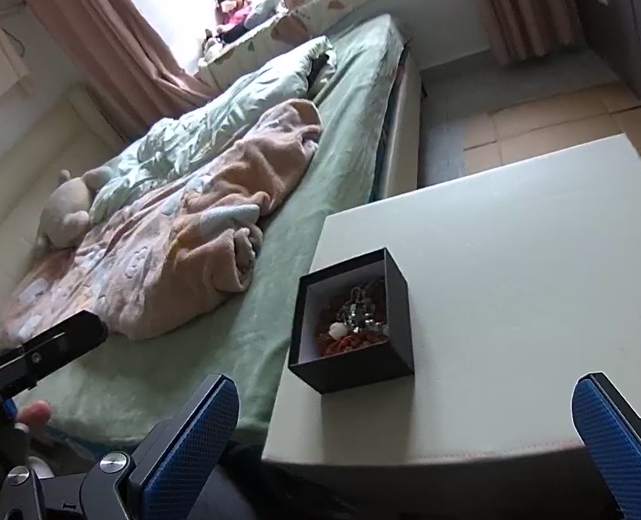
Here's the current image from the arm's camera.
The camera is separated from the spot at pixel (224,330) by 55.7 cm.
In this image, the depth of the black open box located at (357,324) is roughly 38.5 cm.
The pale table located at (528,283) sits 33.5 cm from the camera.
